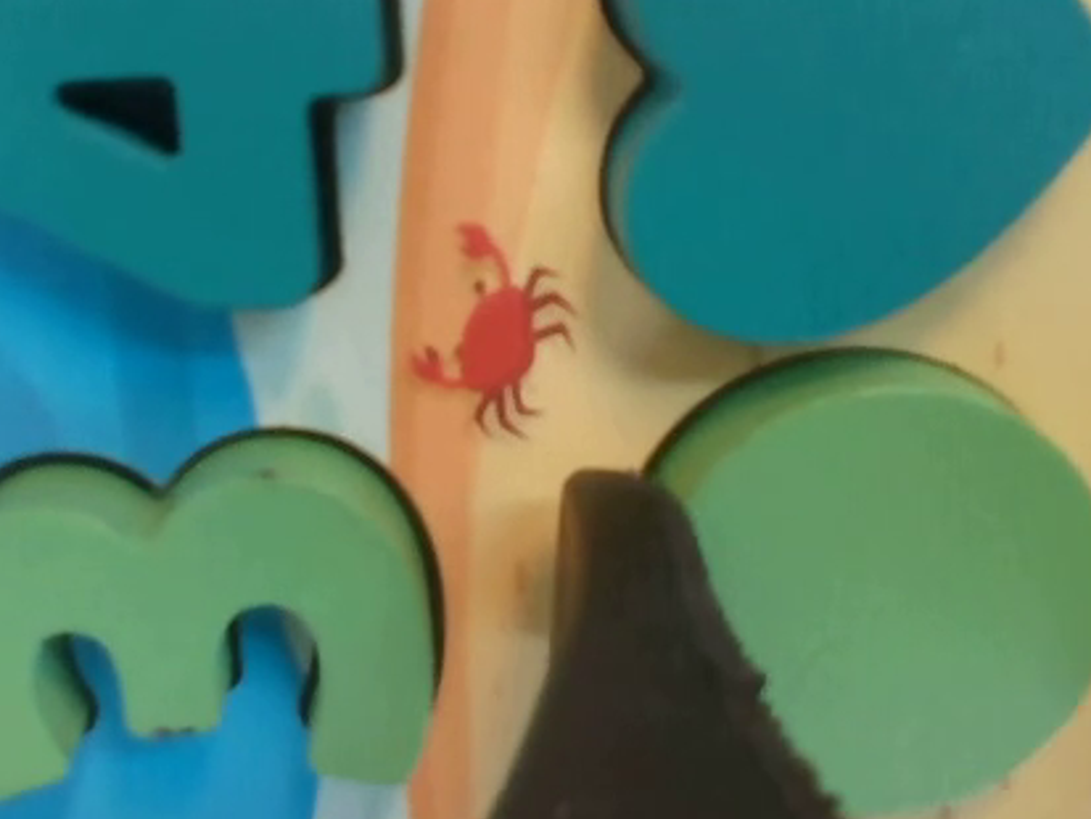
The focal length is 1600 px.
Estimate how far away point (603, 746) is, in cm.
7.5
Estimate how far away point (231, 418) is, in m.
0.121
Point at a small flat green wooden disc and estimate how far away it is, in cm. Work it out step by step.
Pixel: (899, 569)
Edge pixels: (799, 356), (1021, 759)
Apparent size = √((1021 - 799)² + (759 - 356)²) = 460 px
Actual size ≈ 3.4 cm
Distance = focal length × actual size / apparent size = 1600 × 3.4 / 460 = 11.8 cm
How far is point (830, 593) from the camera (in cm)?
11.6
